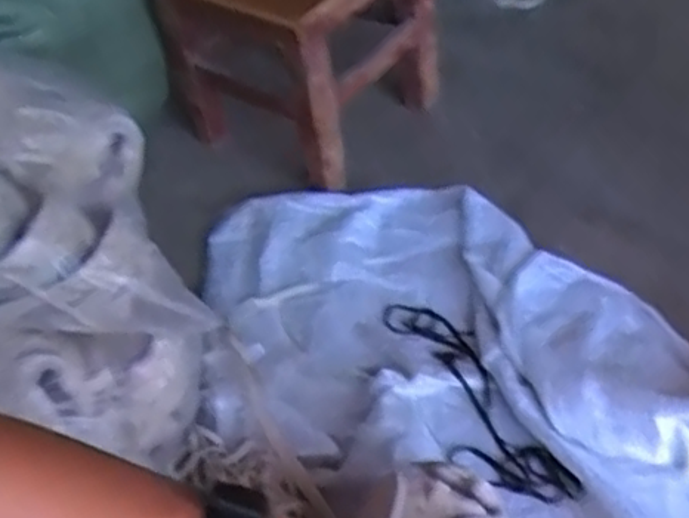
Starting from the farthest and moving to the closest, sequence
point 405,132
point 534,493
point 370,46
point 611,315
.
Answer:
point 405,132, point 370,46, point 611,315, point 534,493

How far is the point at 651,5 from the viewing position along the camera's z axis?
1.478 metres

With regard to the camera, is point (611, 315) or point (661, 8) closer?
point (611, 315)

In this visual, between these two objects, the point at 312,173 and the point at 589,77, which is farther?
the point at 589,77

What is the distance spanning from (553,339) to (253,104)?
20.73 inches

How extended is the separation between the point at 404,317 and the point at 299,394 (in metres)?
0.176

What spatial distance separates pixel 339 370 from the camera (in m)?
1.028

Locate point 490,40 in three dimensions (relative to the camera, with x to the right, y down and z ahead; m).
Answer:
(0.241, -0.361, 1.393)

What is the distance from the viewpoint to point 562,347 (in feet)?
3.281

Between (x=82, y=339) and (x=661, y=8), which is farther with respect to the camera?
(x=661, y=8)

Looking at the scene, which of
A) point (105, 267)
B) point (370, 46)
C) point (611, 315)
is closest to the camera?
point (105, 267)

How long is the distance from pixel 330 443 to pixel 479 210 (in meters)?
0.398

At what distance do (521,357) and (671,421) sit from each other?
18.5 centimetres

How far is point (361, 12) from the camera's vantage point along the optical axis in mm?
1073

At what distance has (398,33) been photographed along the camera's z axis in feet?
3.807

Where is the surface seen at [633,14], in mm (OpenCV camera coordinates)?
(506, -428, 1466)

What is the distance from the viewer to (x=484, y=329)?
1036 millimetres

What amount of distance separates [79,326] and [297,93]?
409 mm

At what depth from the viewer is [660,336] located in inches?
39.81

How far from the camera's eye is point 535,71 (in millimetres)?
1365

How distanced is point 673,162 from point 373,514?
0.747m

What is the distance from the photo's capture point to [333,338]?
1091mm

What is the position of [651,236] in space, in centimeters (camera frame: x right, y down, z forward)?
(42.6, -3.2, 116.4)
